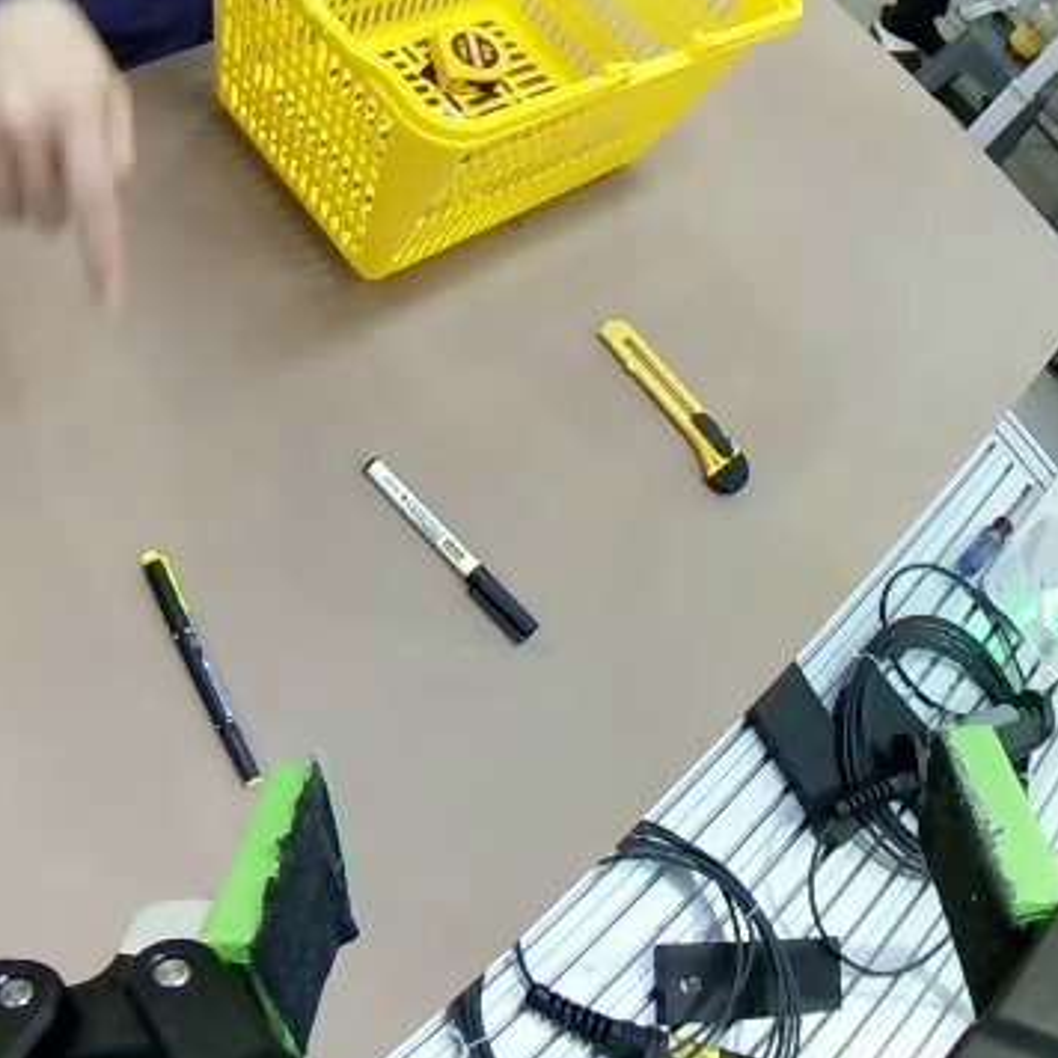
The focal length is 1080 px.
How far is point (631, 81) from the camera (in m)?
0.599
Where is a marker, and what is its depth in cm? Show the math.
Location: (482, 586)
Edges: (370, 465), (528, 635)
Span in the image = sqrt((528 - 370)^2 + (635 - 465)^2) = 232 px
Actual span: about 13.4 cm
Depth = focal length * actual span / span in the image = 1080 * 13.4 / 232 = 62.4 cm
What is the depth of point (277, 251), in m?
0.672
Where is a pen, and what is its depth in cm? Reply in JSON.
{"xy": [164, 586], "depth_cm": 53.4}
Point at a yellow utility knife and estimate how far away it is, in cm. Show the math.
Location: (726, 468)
Edges: (618, 322), (740, 490)
Span in the image = sqrt((740 - 618)^2 + (490 - 322)^2) = 208 px
Actual span: about 14.3 cm
Depth = focal length * actual span / span in the image = 1080 * 14.3 / 208 = 74.2 cm
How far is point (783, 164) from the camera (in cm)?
92.0
